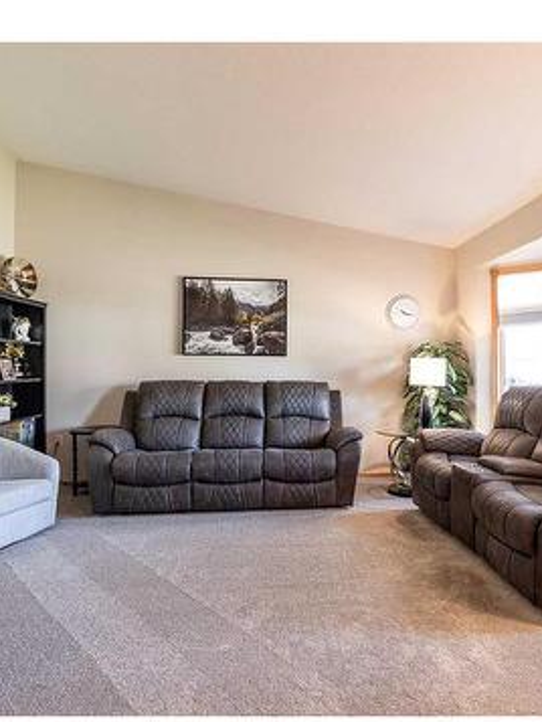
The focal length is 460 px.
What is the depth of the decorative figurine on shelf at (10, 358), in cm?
403.1
